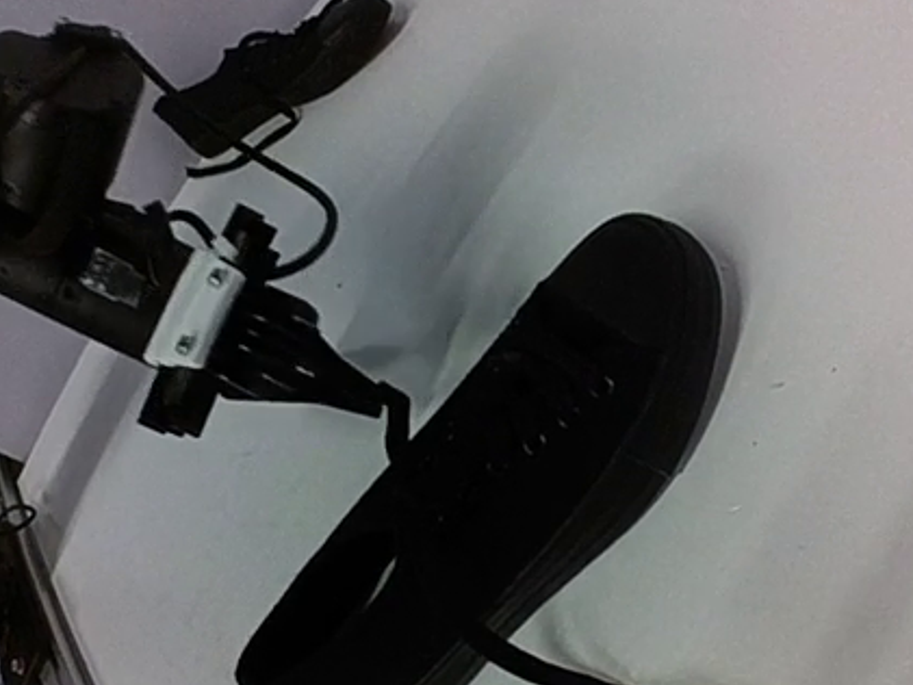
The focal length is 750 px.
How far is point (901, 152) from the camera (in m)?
0.28
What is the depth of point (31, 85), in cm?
22.0
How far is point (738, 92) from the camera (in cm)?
33.7
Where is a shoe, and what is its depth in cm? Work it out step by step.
Location: (562, 438)
Edges: (424, 427), (586, 563)
Size in pixels = sqrt((586 - 424)^2 + (563 - 427)^2) = 212 px
Actual size ≈ 8.4 cm
Depth = focal length * actual size / size in pixels = 750 * 8.4 / 212 = 29.7 cm
